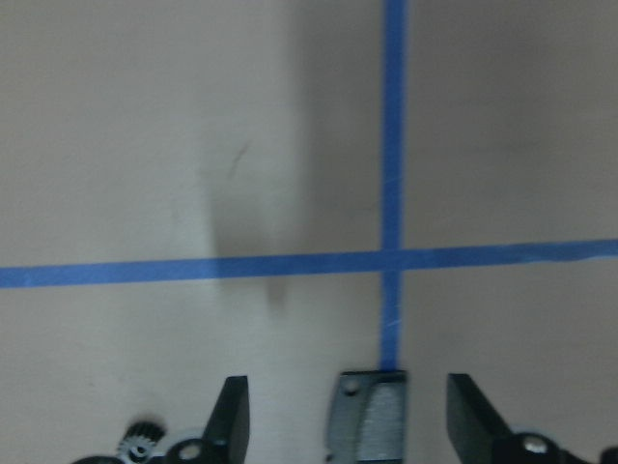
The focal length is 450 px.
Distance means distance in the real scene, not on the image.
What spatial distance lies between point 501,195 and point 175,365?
0.546 feet

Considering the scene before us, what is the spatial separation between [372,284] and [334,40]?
105mm

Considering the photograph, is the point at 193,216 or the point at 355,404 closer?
the point at 193,216

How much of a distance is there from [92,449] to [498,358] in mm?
199

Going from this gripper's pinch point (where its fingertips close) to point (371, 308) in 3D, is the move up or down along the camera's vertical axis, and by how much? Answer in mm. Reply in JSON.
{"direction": "up", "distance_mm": 23}

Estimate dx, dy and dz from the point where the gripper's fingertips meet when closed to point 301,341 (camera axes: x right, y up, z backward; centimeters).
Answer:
(-1.7, 0.8, -4.7)

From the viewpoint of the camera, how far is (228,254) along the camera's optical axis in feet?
0.649

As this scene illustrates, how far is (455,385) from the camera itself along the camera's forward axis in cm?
14.4

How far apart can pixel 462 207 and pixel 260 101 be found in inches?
3.89

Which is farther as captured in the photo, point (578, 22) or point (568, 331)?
point (568, 331)

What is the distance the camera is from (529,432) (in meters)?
0.220

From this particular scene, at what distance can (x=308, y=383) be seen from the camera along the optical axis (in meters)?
0.212

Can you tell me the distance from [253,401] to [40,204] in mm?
129

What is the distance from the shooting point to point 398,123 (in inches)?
7.48

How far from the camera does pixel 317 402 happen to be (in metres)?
0.214

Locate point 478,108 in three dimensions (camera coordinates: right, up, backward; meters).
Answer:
(0.071, 0.053, -0.191)

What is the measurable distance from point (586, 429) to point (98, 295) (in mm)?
244

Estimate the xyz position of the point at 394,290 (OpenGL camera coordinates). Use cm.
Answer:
(3.8, -2.6, -20.4)

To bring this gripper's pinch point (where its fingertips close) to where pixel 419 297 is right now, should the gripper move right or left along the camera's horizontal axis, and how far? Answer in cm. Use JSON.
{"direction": "right", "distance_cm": 3.7}

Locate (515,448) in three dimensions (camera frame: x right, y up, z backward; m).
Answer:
(0.049, -0.051, -0.106)

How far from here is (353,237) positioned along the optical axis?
0.653ft

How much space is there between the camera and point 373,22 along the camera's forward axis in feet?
0.593

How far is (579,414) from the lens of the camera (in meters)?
0.220

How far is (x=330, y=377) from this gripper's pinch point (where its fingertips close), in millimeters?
52
